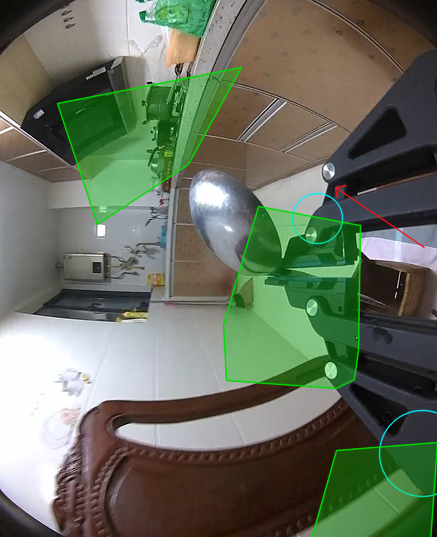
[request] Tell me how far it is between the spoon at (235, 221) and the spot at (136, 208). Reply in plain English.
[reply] roughly 2.50 metres
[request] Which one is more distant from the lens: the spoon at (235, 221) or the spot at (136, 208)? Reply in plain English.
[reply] My answer is the spot at (136, 208).
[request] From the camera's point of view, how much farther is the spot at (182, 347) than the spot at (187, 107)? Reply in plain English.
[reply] The spot at (182, 347) is 0.65 metres farther back.
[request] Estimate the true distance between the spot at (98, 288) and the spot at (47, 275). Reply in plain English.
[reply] It's about 0.73 metres.
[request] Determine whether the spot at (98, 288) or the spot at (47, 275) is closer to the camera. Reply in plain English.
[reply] The spot at (47, 275) sits closer.
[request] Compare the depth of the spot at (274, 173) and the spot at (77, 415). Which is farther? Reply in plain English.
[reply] The spot at (274, 173) sits farther back.
